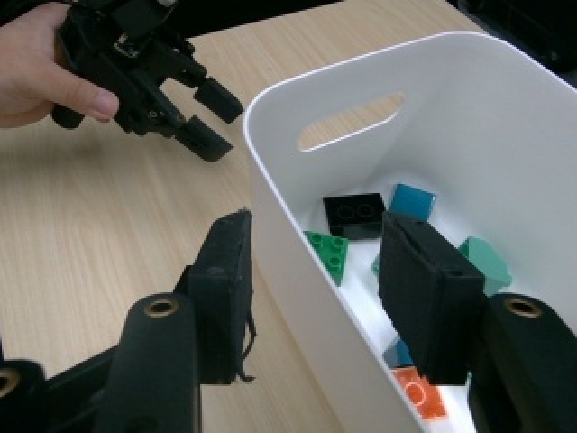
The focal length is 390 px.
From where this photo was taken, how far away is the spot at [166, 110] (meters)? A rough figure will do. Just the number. 0.27
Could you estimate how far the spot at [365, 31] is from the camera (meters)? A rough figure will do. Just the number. 0.50
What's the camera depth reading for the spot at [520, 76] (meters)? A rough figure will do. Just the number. 0.24
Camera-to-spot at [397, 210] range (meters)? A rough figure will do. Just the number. 0.32
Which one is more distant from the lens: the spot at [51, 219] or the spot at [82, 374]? spot at [51, 219]
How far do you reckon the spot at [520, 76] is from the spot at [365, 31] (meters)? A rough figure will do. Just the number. 0.30
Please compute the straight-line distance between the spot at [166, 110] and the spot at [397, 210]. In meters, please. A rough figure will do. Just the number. 0.19
